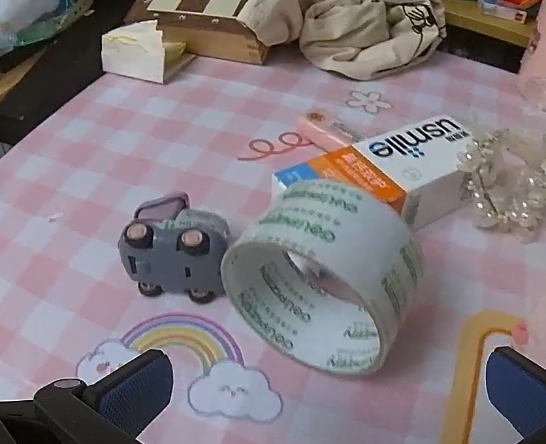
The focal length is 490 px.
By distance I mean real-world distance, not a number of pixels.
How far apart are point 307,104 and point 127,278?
0.216m

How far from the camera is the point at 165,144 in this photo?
0.362 m

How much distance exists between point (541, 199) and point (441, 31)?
0.846 feet

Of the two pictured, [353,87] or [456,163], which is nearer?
[456,163]

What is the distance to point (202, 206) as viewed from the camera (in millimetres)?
313

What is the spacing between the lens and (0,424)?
0.074m

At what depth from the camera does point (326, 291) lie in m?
0.264

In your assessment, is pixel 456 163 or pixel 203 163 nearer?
pixel 456 163

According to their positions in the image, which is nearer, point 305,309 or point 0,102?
point 305,309

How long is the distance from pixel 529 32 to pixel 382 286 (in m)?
0.440

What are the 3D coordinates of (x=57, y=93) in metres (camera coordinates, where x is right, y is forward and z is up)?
(-0.201, 0.410, 0.117)

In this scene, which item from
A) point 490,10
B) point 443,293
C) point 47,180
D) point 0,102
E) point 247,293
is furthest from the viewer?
point 490,10

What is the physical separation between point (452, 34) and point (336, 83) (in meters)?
0.205

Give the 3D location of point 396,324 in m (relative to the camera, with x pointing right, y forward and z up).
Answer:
(0.049, 0.190, -0.042)

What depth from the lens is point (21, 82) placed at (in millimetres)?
413

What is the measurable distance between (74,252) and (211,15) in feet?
0.848

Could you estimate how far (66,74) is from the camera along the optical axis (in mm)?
419

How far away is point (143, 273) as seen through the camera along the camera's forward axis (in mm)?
251

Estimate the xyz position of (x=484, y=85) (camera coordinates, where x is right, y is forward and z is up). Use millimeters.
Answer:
(209, 444, 139)

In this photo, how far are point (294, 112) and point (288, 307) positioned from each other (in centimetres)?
19.5

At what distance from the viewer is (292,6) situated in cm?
40.0

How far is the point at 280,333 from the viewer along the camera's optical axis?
0.242 meters

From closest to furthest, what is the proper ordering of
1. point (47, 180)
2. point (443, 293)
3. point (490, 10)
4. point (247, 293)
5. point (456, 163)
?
point (247, 293), point (443, 293), point (456, 163), point (47, 180), point (490, 10)
